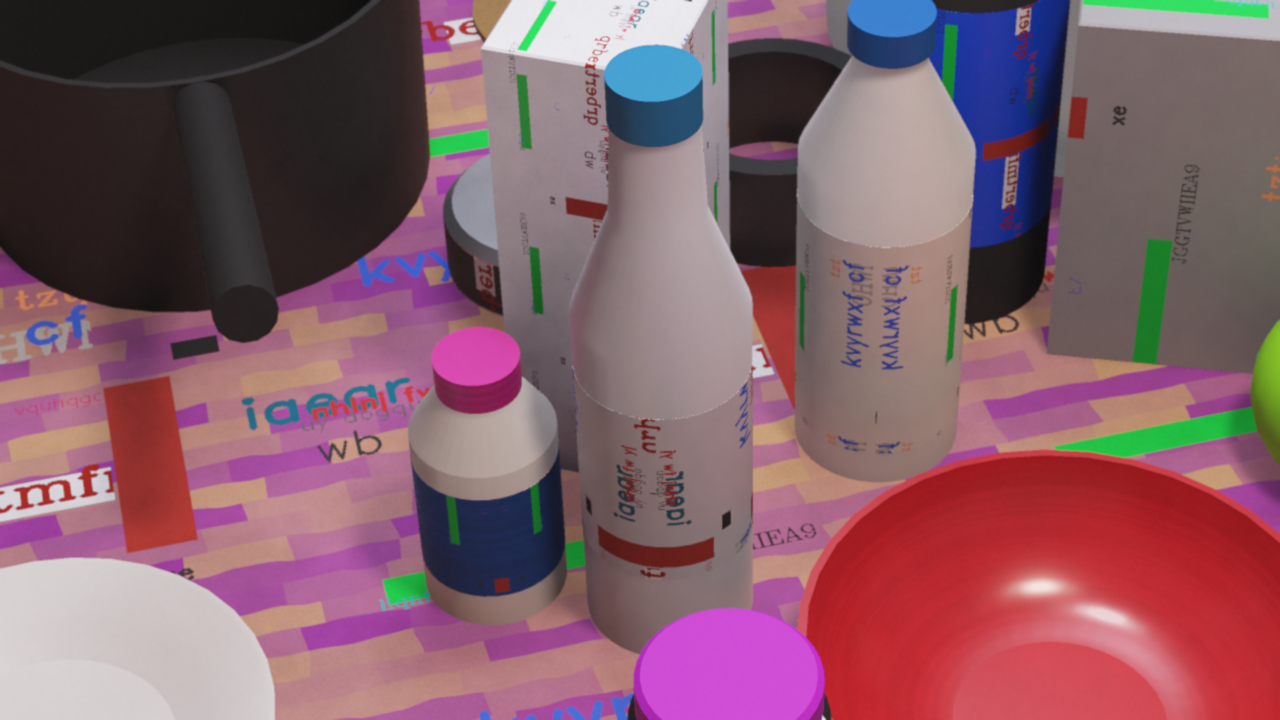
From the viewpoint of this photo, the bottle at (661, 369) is 842 mm away.
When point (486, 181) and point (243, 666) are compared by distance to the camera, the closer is point (243, 666).
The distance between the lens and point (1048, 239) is 1101 mm.
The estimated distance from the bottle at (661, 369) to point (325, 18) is 420 mm.
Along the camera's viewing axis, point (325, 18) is 1201 mm out.
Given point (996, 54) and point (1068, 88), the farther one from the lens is point (1068, 88).
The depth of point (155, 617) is 937 mm.
